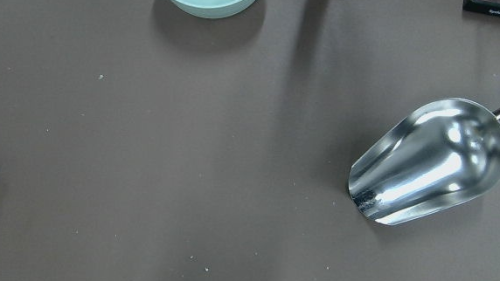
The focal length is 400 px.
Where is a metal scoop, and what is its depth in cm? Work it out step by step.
Location: (446, 154)
Opposite edges: (420, 107), (455, 204)
Apparent size = sqrt((455 - 420)**2 + (204 - 107)**2) = 103 px
Actual size ~ 9.7 cm
Distance = focal length * actual size / apparent size = 400 * 9.7 / 103 = 37.7 cm
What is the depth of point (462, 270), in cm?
38.5
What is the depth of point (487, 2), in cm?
45.0
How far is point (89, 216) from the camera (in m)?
0.423
